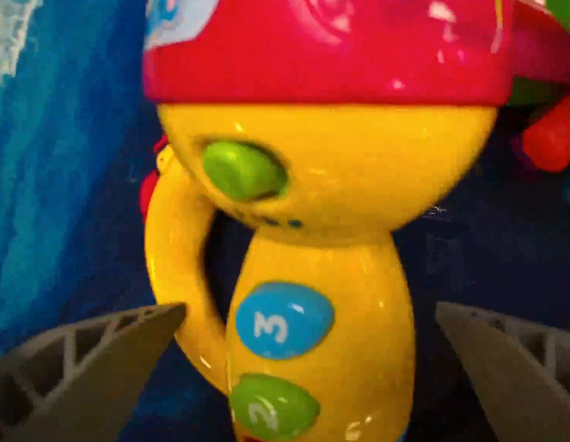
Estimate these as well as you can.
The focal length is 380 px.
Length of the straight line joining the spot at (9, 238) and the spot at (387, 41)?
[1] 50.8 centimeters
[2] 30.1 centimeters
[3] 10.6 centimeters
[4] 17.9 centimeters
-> [4] 17.9 centimeters
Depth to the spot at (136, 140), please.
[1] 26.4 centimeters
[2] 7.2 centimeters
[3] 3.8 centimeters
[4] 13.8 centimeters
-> [4] 13.8 centimeters
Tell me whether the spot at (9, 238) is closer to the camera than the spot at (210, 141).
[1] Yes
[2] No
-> [2] No
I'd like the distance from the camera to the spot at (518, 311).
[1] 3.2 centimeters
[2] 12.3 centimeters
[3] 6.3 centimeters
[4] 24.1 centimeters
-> [2] 12.3 centimeters
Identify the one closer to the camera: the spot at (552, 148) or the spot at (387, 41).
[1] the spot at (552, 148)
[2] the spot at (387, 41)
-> [2] the spot at (387, 41)
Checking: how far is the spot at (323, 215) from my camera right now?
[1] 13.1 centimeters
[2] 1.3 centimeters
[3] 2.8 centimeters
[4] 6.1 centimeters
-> [4] 6.1 centimeters
